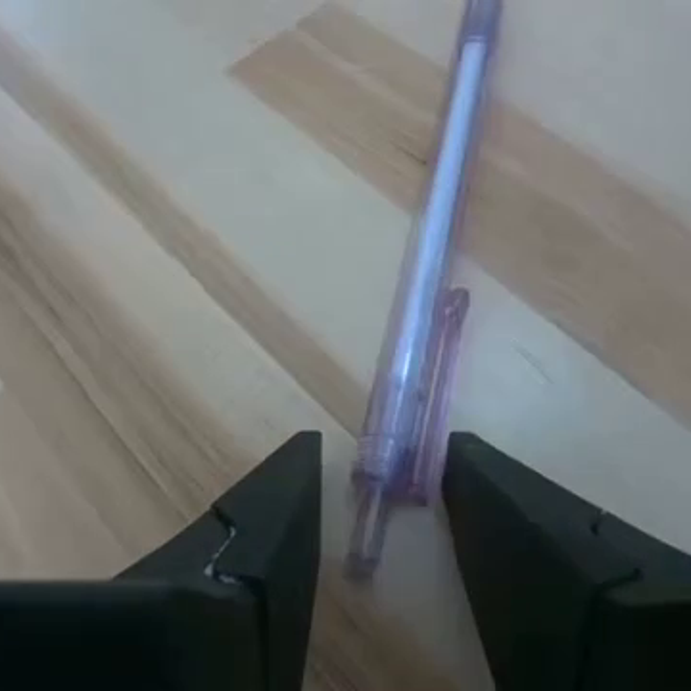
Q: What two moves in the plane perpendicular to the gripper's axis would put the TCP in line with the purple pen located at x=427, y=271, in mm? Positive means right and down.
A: 8, -28
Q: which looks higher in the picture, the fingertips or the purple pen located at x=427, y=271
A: The purple pen located at x=427, y=271.
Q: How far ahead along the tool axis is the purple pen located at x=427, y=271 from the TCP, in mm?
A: 20
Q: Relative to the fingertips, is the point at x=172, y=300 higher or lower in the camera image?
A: Higher.
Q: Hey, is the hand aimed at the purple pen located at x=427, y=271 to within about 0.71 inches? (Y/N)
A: N.
